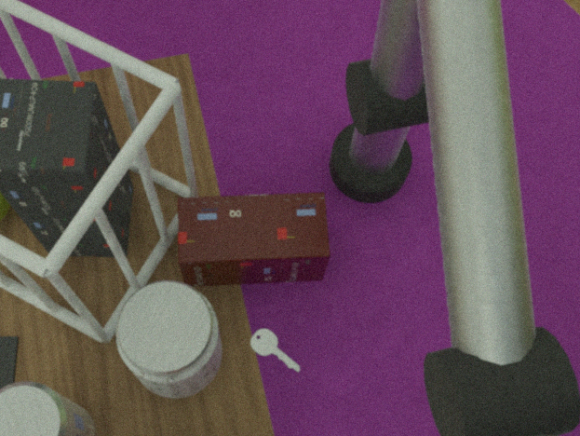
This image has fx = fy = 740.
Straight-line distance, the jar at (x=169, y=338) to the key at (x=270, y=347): 5.5 inches.
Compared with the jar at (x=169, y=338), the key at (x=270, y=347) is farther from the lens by 4.5 inches.
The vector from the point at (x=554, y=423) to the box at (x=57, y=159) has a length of 14.7 inches.
